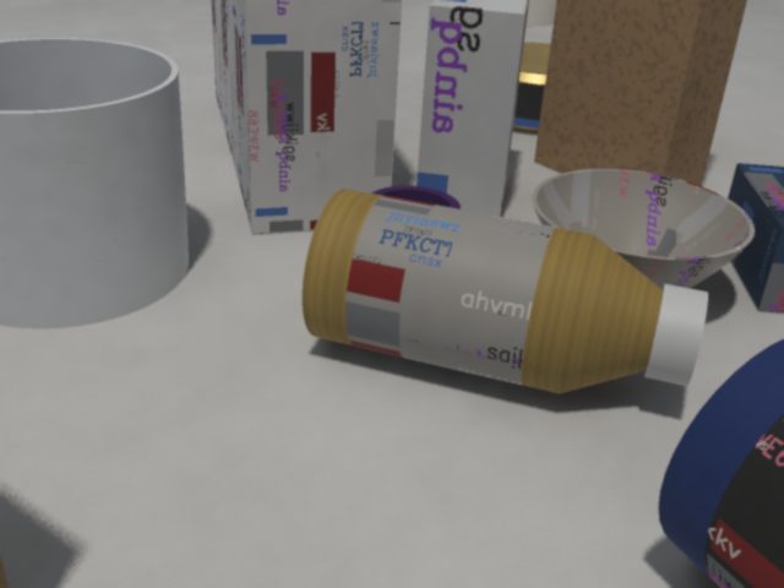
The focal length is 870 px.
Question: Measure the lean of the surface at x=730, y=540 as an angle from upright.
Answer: 0°

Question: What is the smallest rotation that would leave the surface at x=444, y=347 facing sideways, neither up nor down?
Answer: 16°

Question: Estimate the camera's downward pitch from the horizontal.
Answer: 30°

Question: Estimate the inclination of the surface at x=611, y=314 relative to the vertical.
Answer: 31°

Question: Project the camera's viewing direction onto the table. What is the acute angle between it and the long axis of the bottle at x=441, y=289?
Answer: 73°

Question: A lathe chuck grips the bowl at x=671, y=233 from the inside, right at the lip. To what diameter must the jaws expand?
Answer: 8.0 centimeters

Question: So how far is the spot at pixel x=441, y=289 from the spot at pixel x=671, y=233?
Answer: 14.1 centimeters

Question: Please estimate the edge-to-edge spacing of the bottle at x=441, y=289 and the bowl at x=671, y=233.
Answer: 0.9 centimeters

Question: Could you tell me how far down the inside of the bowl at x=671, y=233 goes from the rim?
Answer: 3.0 centimeters

